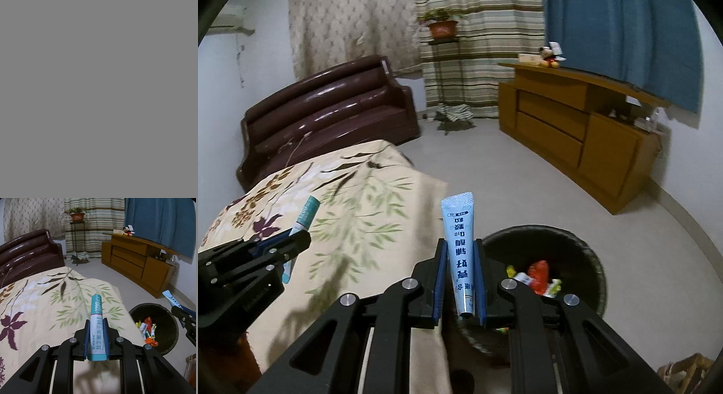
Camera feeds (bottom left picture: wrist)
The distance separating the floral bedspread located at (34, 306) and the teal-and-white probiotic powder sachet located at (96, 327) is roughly 22 cm.
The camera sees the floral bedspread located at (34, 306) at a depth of 22 cm.
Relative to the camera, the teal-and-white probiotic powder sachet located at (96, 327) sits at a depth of 10 cm.
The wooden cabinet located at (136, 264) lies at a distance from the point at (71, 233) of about 166 cm.
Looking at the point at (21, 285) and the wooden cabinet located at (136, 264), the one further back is the wooden cabinet located at (136, 264).
